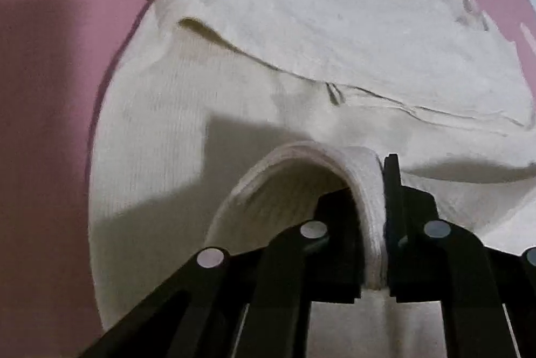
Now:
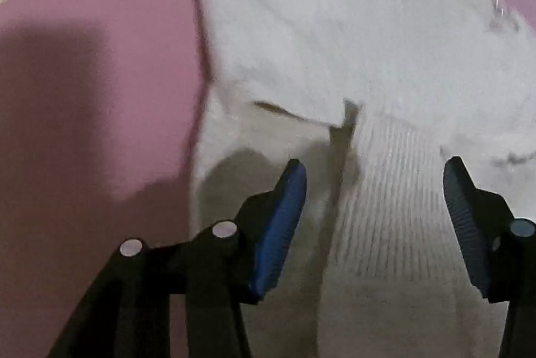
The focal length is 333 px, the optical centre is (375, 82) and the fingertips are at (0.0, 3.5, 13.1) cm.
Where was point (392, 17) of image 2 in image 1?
out of view
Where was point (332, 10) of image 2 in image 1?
out of view
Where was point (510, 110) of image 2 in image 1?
[467, 99]
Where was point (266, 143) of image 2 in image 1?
[193, 69]
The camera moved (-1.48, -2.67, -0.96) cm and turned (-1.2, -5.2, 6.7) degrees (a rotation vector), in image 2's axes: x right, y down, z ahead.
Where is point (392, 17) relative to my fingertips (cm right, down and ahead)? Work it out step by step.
Same point in image 1: out of view, so can't triangulate
Depth by eye: about 24.5 cm
Right of the camera = (x - centre x) * depth / focal length = (392 - 375) * 24.5 / 333 = 1.3 cm
Down from the camera = (y - centre y) * depth / focal length = (17 - 82) * 24.5 / 333 = -4.8 cm
Offset = (right, down, depth) - fingertips = (1.3, -4.8, 24.5) - (0.0, 3.5, 13.1) = (1.3, -8.3, 11.4) cm
Would closing now pinch that exact spot? no
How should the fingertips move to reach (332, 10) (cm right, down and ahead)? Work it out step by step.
Same point in image 1: out of view, so can't triangulate
Depth by eye: about 20.7 cm
Right of the camera = (x - centre x) * depth / focal length = (332 - 375) * 20.7 / 333 = -2.7 cm
Down from the camera = (y - centre y) * depth / focal length = (10 - 82) * 20.7 / 333 = -4.5 cm
Offset = (right, down, depth) - fingertips = (-2.7, -4.5, 20.7) - (0.0, 3.5, 13.1) = (-2.7, -8.0, 7.6) cm
Would closing now pinch that exact spot? no
